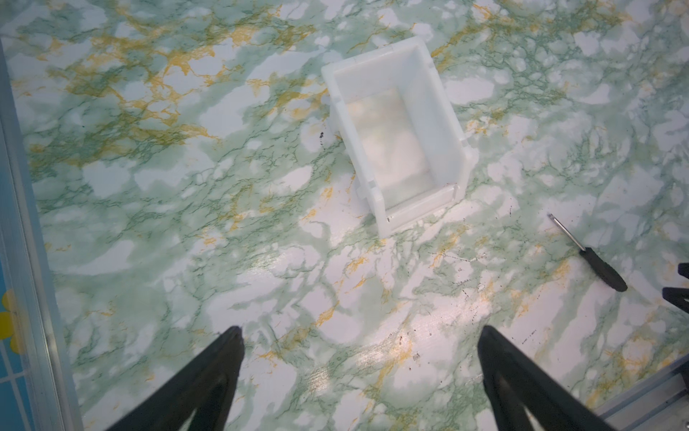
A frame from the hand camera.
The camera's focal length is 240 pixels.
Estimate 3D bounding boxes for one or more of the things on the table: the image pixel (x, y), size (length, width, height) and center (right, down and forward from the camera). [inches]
white plastic bin: [404, 139]; [6.9, 5.0, 3.1]; [2.2, -3.1, 11.1] in

